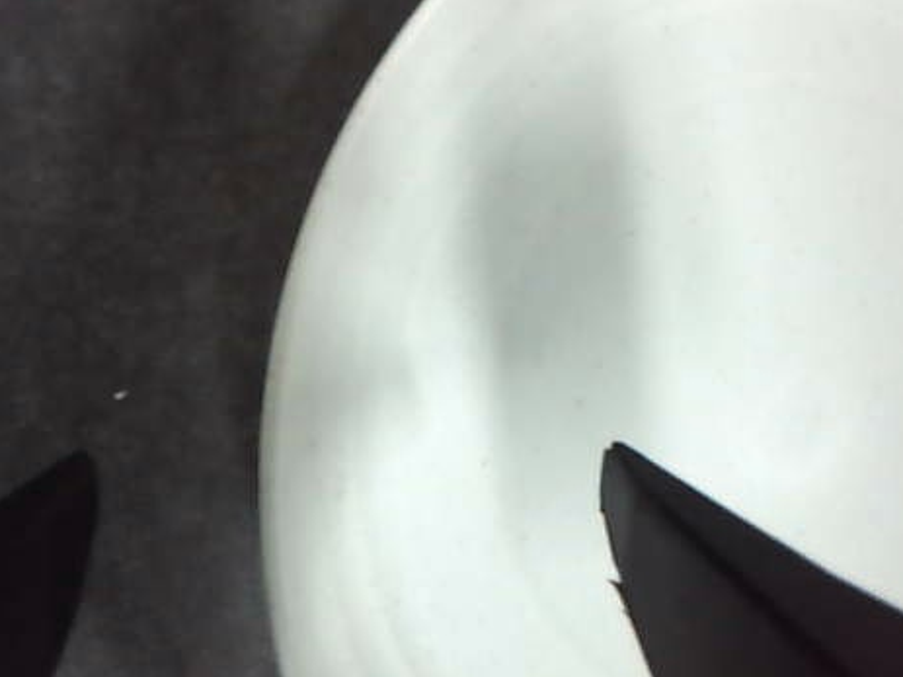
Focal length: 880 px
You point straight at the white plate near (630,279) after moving 4.7 cm right and 1.5 cm up.
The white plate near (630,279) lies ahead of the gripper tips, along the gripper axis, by 3.6 cm.
